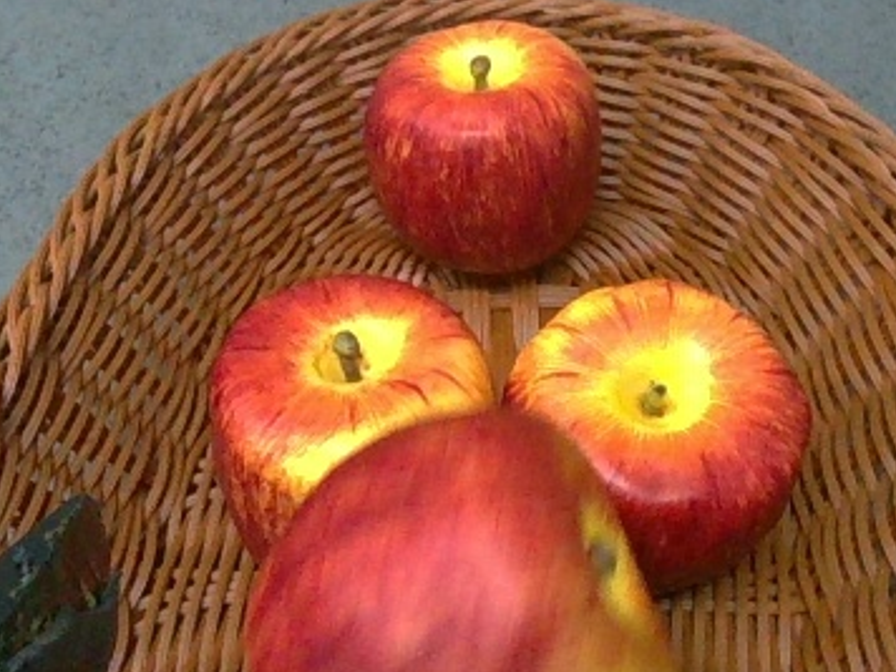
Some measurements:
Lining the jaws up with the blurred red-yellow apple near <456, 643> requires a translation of 0.3 cm left and 3.9 cm down.
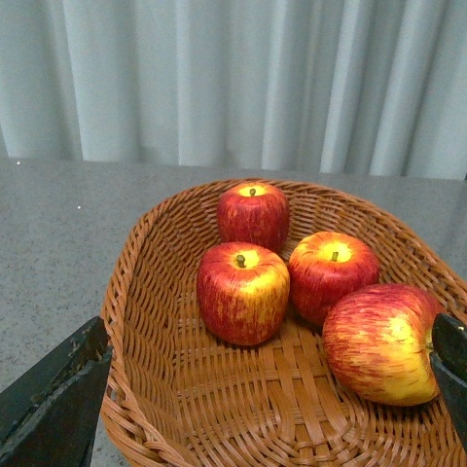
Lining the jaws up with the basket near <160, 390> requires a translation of 4.9 cm left and 12.4 cm down.
